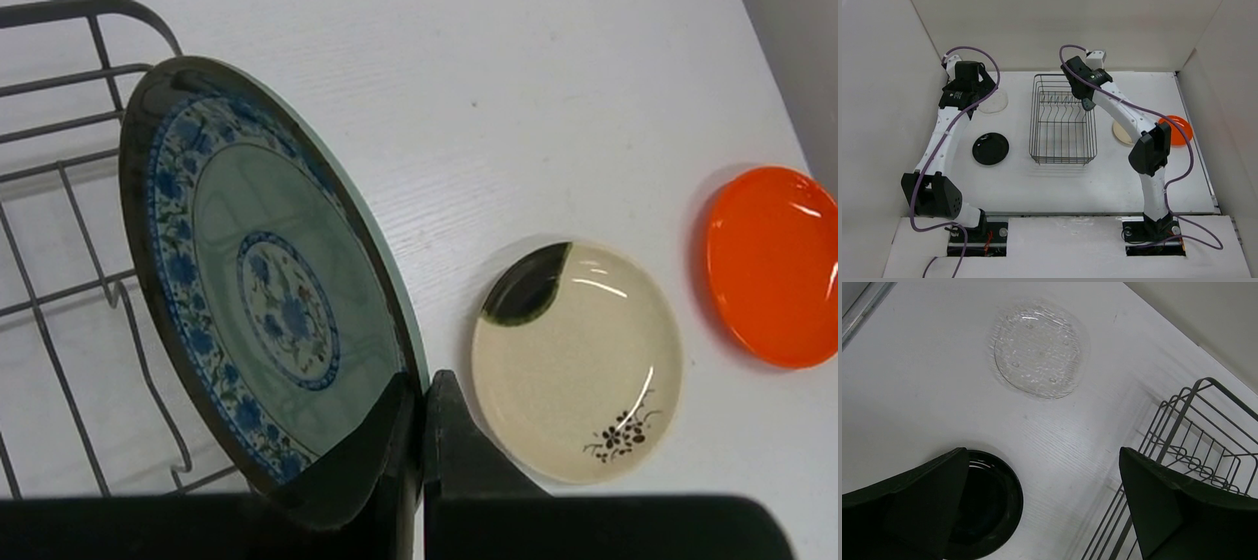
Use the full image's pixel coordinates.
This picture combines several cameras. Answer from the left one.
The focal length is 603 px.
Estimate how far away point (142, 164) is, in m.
0.183
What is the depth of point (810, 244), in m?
0.460
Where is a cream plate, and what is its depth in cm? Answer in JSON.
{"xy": [574, 364], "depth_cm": 39.2}
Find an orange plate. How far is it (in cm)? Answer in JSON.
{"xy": [784, 265], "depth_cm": 45.1}
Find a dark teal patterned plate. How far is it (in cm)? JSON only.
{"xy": [255, 280], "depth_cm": 18.0}
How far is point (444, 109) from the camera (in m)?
0.385
